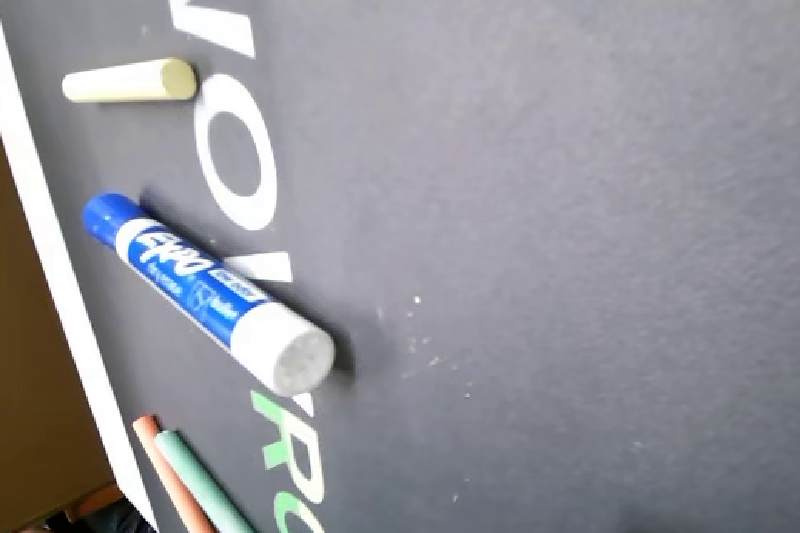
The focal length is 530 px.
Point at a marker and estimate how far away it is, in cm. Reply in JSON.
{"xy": [282, 348], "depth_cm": 12.4}
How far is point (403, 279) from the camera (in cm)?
11.2
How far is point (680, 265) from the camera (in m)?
0.074
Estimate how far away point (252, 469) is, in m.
0.208
